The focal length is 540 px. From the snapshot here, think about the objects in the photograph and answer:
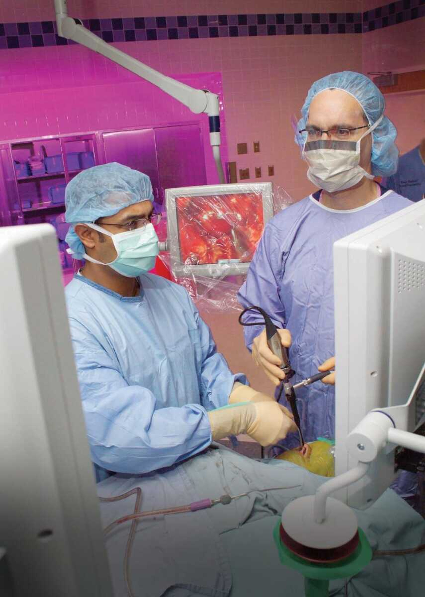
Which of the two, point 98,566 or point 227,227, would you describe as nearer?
point 98,566

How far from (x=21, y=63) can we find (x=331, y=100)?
3082 millimetres

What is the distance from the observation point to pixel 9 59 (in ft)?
12.7

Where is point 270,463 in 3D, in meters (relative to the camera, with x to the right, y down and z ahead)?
(0.14, 0.40, 1.29)

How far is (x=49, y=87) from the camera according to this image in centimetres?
399

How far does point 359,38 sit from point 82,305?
14.7 ft

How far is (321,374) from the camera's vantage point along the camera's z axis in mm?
1195

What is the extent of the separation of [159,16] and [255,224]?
2700mm

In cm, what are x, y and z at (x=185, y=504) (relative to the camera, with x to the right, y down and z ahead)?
(-6, 43, 112)

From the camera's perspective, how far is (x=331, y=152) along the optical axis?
1.61 metres

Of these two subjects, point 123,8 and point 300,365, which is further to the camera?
point 123,8

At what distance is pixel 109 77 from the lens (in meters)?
4.12

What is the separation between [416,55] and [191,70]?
180cm

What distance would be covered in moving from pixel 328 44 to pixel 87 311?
4256 millimetres

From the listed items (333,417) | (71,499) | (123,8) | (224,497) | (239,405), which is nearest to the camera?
(71,499)

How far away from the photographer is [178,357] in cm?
148

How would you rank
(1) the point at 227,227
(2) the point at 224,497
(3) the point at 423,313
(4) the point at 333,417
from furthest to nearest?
(1) the point at 227,227 > (4) the point at 333,417 > (2) the point at 224,497 > (3) the point at 423,313

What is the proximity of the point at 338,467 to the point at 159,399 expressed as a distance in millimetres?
641

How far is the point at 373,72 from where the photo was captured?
14.7 feet

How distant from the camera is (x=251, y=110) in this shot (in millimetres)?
4531

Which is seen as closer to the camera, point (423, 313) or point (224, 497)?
point (423, 313)

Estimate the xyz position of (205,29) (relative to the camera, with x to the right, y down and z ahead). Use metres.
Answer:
(-0.06, -2.14, 4.28)

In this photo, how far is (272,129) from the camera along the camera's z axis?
4629 mm
